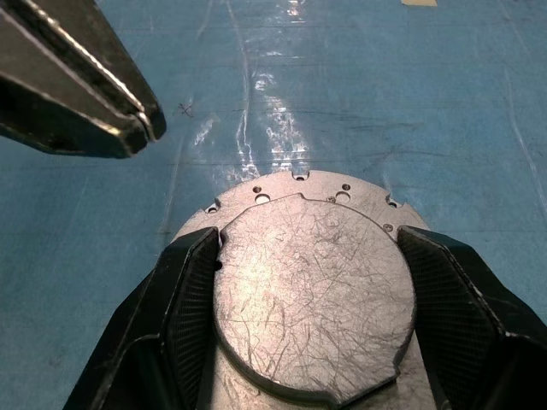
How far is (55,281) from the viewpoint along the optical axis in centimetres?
13.4

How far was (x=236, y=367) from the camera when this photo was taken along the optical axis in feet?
0.252

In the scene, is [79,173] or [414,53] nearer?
[79,173]

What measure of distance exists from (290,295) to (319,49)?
17.9 cm

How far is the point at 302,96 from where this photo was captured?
0.190 metres

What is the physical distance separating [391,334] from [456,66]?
18.9cm

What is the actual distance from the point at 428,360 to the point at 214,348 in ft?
0.167

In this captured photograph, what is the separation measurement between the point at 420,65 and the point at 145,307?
0.207 meters

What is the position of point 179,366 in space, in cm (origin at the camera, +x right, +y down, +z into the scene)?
(-1.7, 3.0, 6.3)

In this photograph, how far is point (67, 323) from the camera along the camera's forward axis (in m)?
0.126

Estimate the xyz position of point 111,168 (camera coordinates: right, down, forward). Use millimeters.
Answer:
(-77, -18, 164)

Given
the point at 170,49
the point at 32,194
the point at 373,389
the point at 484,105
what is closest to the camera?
the point at 373,389

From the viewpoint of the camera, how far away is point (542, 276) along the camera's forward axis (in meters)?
0.133

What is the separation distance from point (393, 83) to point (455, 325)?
161 millimetres

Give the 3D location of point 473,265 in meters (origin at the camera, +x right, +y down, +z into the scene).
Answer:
(0.043, 0.012, 0.070)

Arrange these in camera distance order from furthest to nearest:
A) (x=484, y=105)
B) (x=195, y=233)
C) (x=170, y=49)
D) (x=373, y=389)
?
(x=170, y=49), (x=484, y=105), (x=195, y=233), (x=373, y=389)

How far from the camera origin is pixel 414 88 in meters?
0.191

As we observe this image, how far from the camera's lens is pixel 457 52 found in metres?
0.207

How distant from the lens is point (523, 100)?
184 millimetres

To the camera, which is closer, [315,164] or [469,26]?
[315,164]

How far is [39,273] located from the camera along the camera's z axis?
0.136m

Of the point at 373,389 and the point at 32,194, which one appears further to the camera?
the point at 32,194

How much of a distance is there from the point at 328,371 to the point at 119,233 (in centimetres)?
11.0
